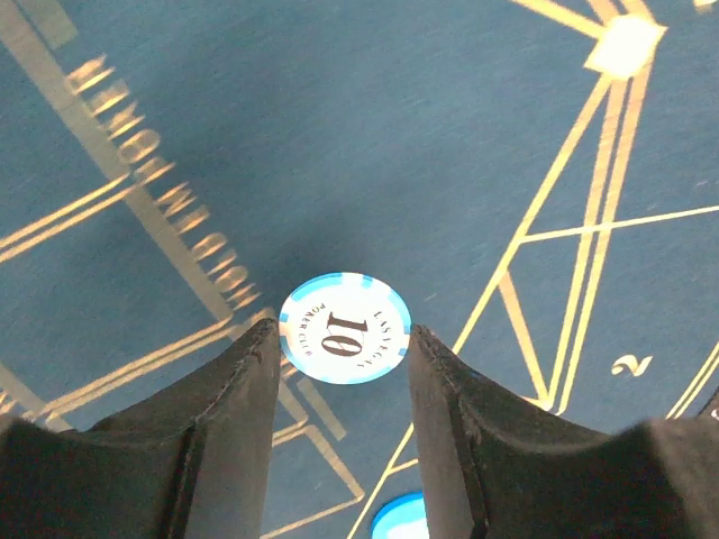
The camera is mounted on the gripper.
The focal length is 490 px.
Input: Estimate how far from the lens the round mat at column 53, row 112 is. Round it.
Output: about 14 centimeters
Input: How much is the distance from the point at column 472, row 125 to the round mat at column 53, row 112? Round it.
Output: about 13 centimeters
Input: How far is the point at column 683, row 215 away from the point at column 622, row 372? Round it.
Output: about 8 centimeters
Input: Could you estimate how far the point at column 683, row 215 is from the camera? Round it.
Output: about 19 centimeters
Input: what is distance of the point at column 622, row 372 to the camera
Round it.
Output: about 23 centimeters
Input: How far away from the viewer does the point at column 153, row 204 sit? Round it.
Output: about 16 centimeters
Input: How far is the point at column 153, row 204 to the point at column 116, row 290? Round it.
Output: about 4 centimeters
